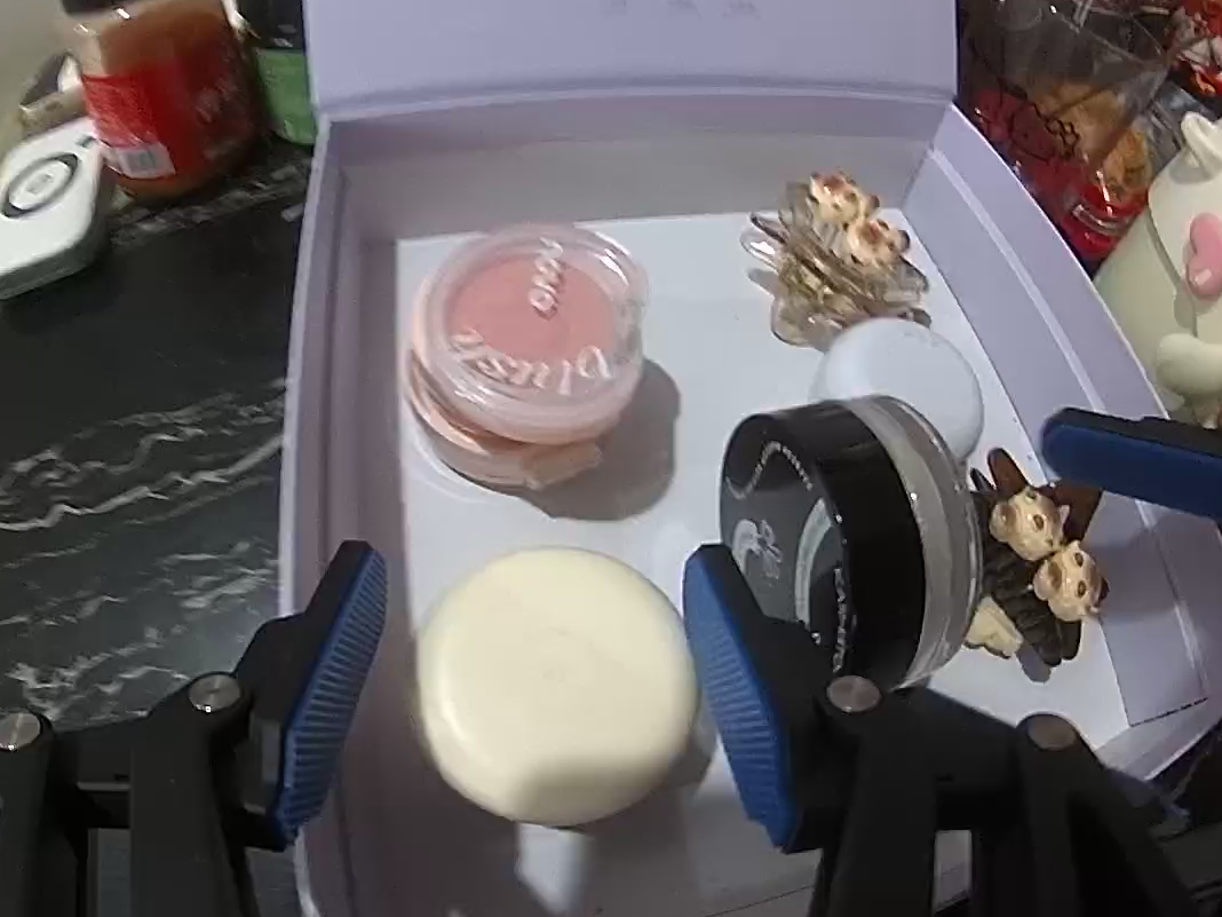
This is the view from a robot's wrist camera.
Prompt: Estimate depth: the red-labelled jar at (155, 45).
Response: ~21cm.

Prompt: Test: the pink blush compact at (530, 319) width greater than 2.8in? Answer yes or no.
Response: No.

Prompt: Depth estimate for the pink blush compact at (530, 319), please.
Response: ~16cm.

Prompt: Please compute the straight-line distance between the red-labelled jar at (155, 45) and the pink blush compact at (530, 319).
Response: ~18cm.

